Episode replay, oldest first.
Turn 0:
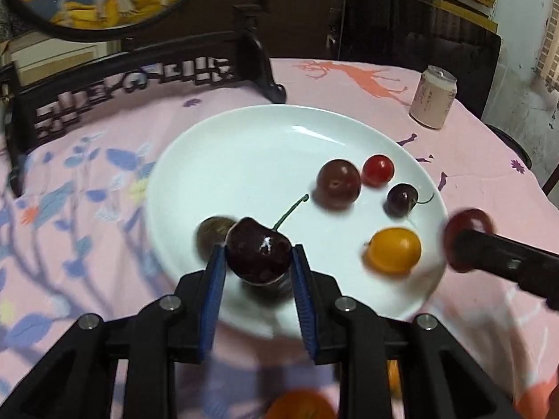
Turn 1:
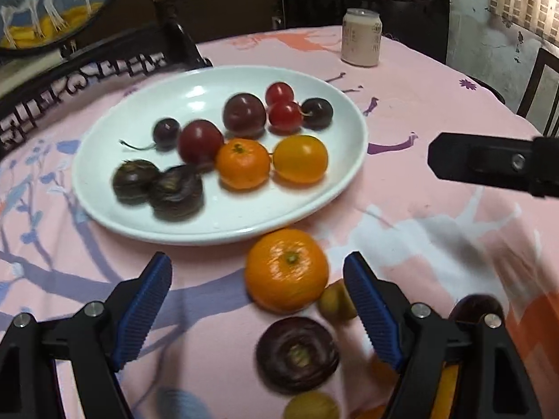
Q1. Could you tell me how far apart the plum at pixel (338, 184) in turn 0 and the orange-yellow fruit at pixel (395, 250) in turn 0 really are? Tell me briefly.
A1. Around 72 mm.

